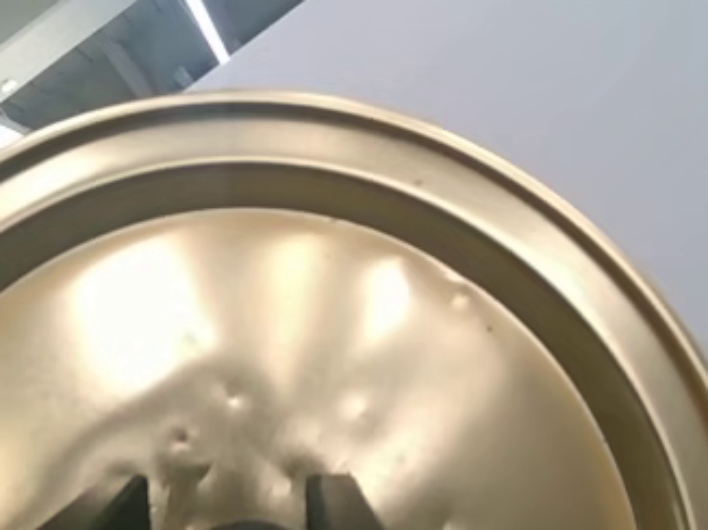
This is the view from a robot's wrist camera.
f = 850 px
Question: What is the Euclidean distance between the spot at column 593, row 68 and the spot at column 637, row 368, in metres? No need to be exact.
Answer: Roughly 0.36 m

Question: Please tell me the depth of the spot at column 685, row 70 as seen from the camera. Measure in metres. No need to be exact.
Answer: Roughly 0.46 m

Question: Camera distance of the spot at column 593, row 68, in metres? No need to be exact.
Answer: Roughly 0.47 m

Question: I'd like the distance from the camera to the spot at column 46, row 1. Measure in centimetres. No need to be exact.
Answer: Roughly 293 cm

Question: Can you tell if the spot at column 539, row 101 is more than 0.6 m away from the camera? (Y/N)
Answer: N

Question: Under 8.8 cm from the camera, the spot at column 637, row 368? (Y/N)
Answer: N

